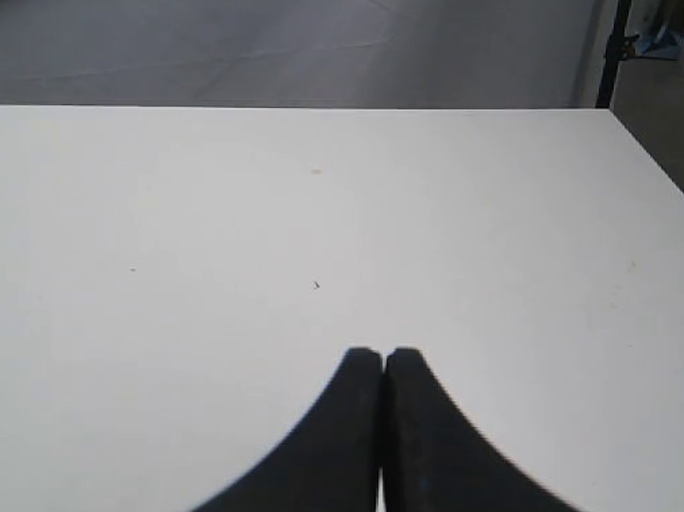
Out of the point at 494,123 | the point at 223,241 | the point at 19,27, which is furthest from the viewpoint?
the point at 19,27

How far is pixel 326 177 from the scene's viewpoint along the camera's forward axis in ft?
1.828

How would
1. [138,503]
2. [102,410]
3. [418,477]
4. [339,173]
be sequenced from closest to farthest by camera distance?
[418,477] → [138,503] → [102,410] → [339,173]

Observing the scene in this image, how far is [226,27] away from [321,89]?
0.189 m

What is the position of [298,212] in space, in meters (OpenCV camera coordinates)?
(-0.033, -0.033, 0.510)

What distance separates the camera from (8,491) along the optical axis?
1.017 feet

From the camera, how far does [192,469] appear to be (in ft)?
1.050

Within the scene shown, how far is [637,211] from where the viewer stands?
0.520 m

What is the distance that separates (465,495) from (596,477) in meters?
0.281

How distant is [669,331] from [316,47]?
0.883m

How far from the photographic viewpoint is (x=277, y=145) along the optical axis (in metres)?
0.605

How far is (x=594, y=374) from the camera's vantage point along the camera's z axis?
0.372 metres

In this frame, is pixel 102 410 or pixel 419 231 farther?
pixel 419 231

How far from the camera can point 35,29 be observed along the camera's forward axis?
1.097 meters

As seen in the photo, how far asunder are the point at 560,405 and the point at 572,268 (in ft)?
0.434

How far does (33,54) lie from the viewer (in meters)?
1.121

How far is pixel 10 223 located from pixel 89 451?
232 mm

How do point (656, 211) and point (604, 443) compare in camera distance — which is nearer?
point (604, 443)

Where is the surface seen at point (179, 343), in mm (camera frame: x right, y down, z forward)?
(-93, 50, 390)

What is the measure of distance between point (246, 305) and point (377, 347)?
8.8 centimetres

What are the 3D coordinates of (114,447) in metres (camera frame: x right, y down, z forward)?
(-0.109, 0.092, 0.330)

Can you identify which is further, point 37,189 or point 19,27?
point 19,27

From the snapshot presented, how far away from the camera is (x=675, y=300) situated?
16.83 inches
